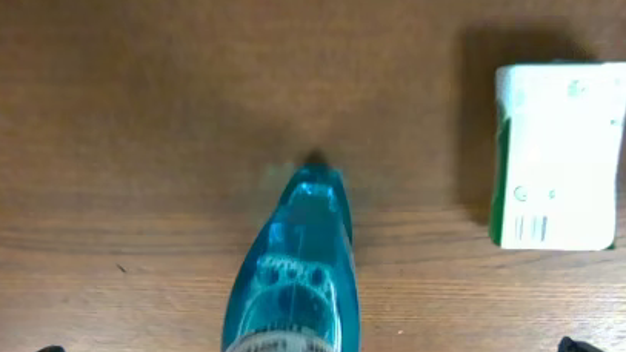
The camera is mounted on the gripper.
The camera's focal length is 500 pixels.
The camera depth at the spot at x=554, y=169 is 0.225 meters.
The spot at x=374, y=25 appears at a camera distance of 0.249 meters.
The actual distance between the spot at x=285, y=154 and the spot at x=34, y=140 is close to 0.134 meters.
The distance between the camera and the spot at x=34, y=140 comes out to 0.267 meters.
The estimated depth of the spot at x=557, y=0 from the camera is 0.242 meters.
In camera coordinates, the spot at x=268, y=92 has a depth of 0.257 meters.
The Euclidean distance from the spot at x=268, y=92 to the spot at x=557, y=0 measures 0.148 meters.
